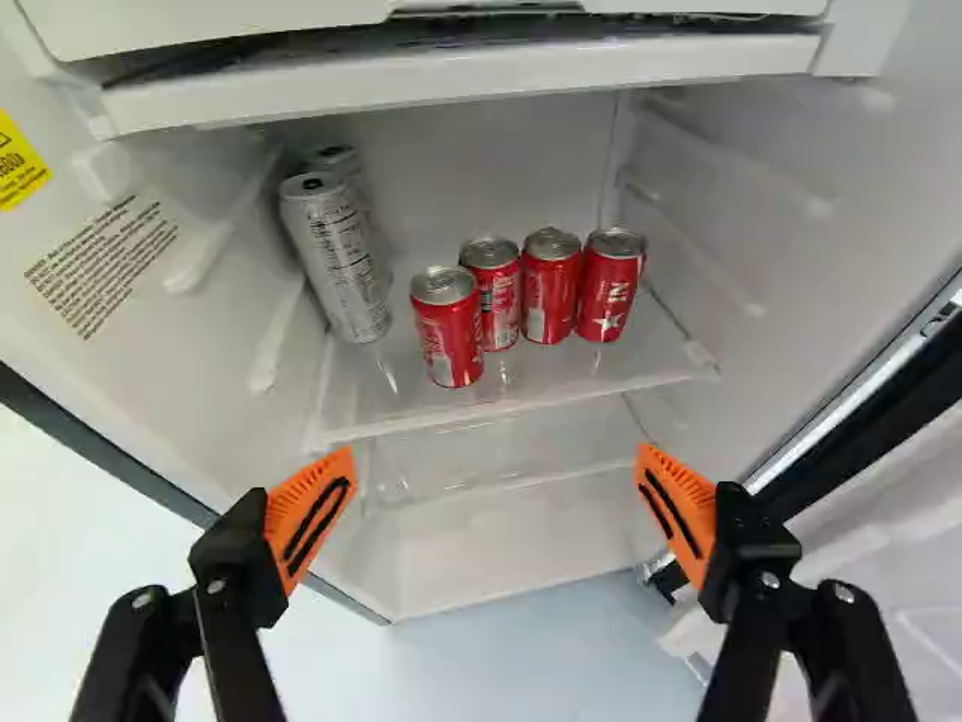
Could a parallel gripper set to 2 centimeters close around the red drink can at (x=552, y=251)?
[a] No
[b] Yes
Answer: [a] No
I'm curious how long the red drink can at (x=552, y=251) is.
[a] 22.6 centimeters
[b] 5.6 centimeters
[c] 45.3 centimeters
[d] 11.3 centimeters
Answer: [d] 11.3 centimeters
